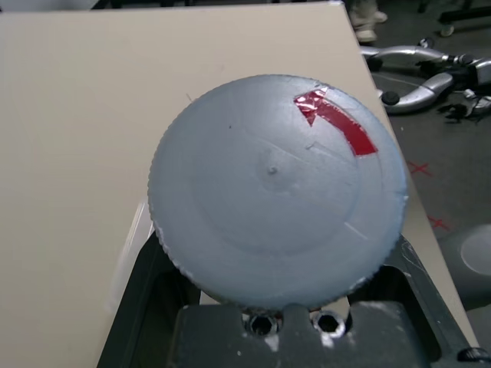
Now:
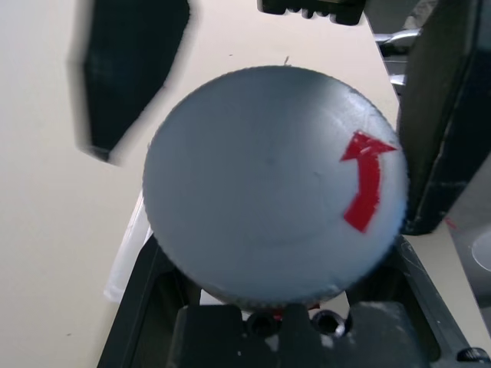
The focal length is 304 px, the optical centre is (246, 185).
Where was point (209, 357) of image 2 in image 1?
on the gripper
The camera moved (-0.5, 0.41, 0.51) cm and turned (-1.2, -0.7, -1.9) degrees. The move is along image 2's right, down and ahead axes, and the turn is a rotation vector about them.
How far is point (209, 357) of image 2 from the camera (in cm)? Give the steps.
In image 1: it moves with the camera, so can't triangulate
Depth by eye: about 5.6 cm
